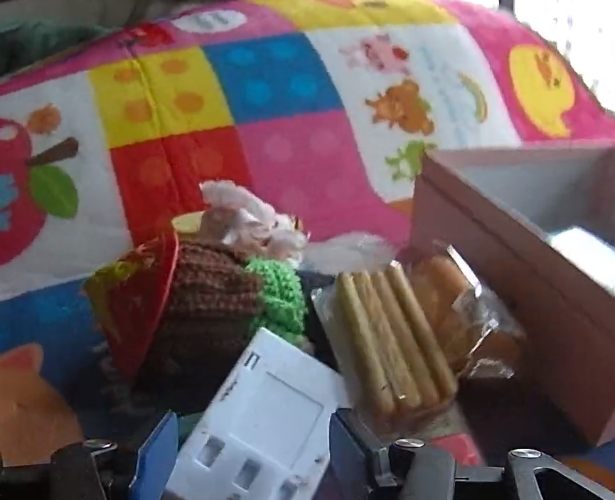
Input: The white plug adapter located at x=260, y=440: more than 40 cm from the lens or not? (Y/N)
Output: N
Input: For this image, is the camera closer to the point at x=604, y=28 or not, when compared with the point at x=25, y=281? (Y/N)
Output: N
Input: What is the distance between the camera and the point at x=350, y=88?
Output: 46.0 cm
Input: Is the point at x=212, y=448 less than 41 cm away from where the picture was taken? (Y/N)
Output: Y
Input: Tell me the distance from the viewpoint to the point at x=564, y=419.
Output: 22.4 cm
Input: What's the camera's distance to the point at x=137, y=129?
Output: 38.1 cm
Input: The point at x=212, y=448 is how far from the white plug adapter located at x=260, y=440?
Output: 1.8 cm
Input: Estimate the distance between the camera and the point at x=249, y=424.
Output: 18.1 cm
